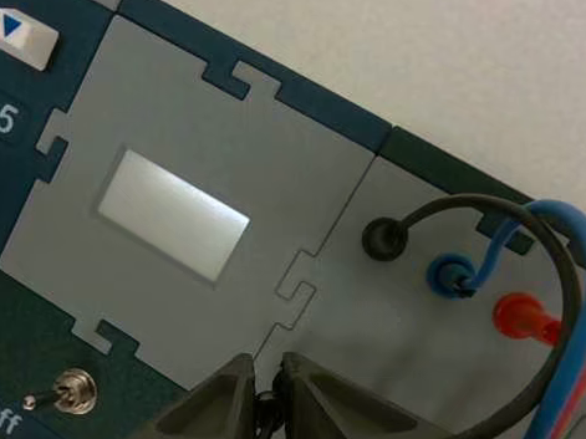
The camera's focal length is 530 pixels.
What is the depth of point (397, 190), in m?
0.164
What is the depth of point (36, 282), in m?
0.192
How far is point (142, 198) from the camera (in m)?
0.181
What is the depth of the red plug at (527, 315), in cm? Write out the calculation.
Physical size ≈ 1.3 cm
Endpoints: (523, 337), (532, 296)
Apparent size = sqrt((532 - 523)^2 + (337 - 296)^2) = 42 px
Depth = focal length * physical size / apparent size = 530 * 1.3 / 42 = 16.4 cm
